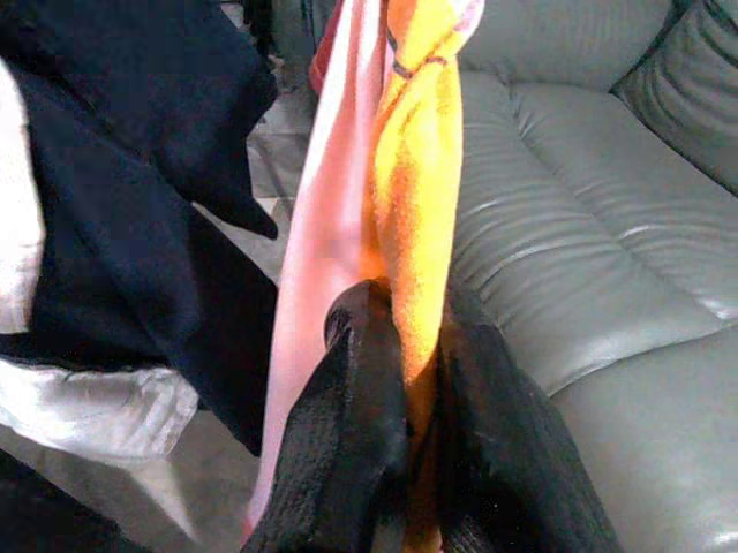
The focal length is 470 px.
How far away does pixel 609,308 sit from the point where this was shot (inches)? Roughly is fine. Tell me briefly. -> Pixel 609,308 sits 21 in from the camera.
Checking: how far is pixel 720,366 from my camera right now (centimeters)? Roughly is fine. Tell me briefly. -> The camera sees pixel 720,366 at a depth of 52 cm.
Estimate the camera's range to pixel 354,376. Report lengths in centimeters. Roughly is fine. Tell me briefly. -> In this image, the depth of pixel 354,376 is roughly 6 cm.
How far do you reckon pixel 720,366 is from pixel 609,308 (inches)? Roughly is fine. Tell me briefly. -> The straight-line distance between pixel 720,366 and pixel 609,308 is 5 in.
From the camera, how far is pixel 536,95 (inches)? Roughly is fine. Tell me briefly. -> Seen from the camera, pixel 536,95 lies at a depth of 34 in.
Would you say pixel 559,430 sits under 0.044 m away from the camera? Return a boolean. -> false
